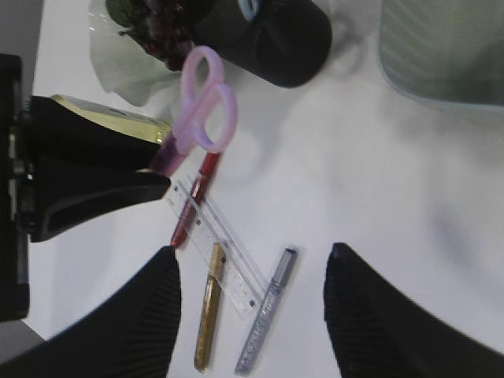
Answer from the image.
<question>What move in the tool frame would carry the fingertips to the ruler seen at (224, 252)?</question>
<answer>0.9 in left, 6.6 in down, 9.2 in forward.</answer>
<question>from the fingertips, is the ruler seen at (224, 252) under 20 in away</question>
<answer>Yes.</answer>
